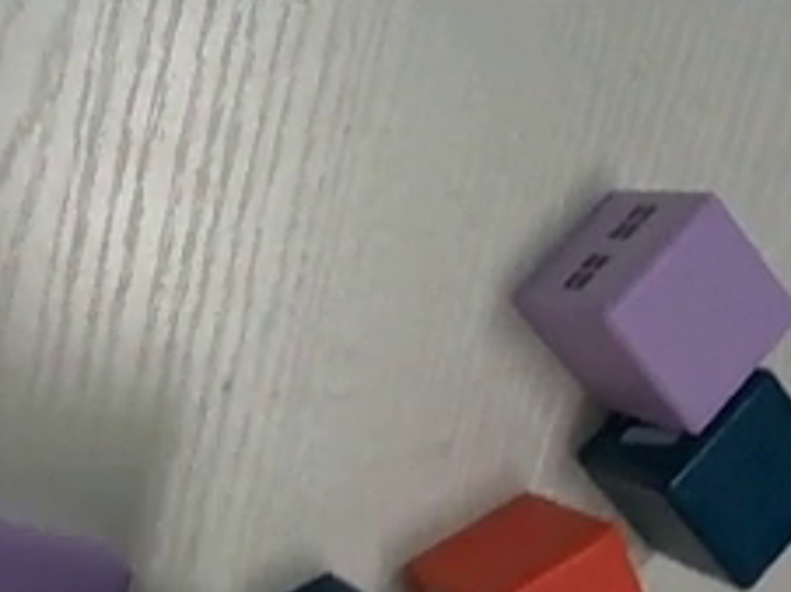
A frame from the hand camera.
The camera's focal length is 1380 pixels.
If detections are sorted by top-left-origin y in ascending order, which comes first, the red-orange cube at (516, 586) or the purple cube at (656, 303)?
A) the purple cube B) the red-orange cube
Answer: A
From the camera's viewpoint, would 'go left of the purple cube at (656, 303)' be a good hint for finding the red-orange cube at (516, 586)?
A) yes B) no
Answer: A
From the camera's angle, does the purple cube at (656, 303) head right if it's pushed away from the red-orange cube at (516, 586)?
A) no B) yes
Answer: B
